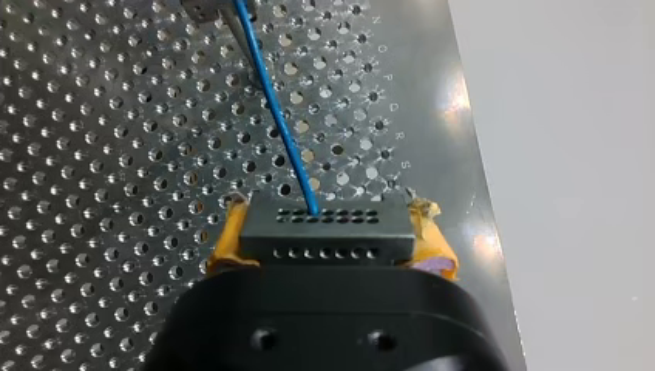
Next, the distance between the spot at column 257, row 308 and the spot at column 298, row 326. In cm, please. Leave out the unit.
0.8
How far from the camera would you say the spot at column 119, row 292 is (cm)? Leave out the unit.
31.3
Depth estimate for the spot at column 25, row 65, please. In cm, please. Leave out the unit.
32.2
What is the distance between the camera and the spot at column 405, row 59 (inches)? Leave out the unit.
12.9
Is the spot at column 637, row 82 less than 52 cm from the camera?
Yes.
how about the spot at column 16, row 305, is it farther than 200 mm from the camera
Yes.
